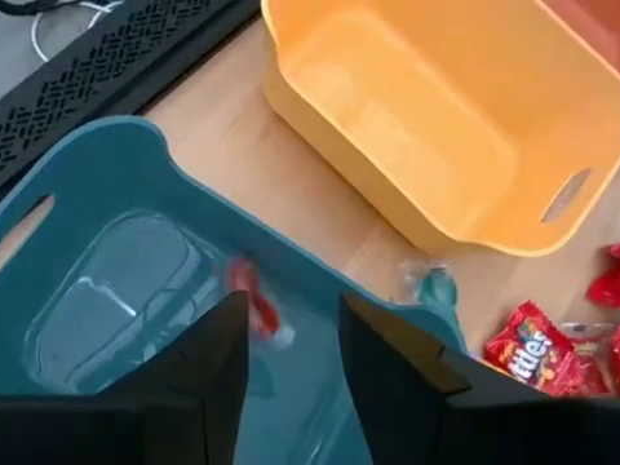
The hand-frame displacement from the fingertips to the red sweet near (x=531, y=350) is 0.16 m right, 0.10 m down and 0.12 m forward.
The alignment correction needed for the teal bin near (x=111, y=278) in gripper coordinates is 0.10 m left and 0.05 m down.
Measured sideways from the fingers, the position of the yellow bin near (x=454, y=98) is 0.13 m right.
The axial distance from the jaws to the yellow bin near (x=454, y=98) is 0.23 m.
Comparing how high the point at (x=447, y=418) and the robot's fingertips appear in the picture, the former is lower.
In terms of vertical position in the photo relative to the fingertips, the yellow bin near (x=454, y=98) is further up.
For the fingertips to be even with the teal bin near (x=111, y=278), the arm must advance 0.12 m.
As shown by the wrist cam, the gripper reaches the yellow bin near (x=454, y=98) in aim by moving up.
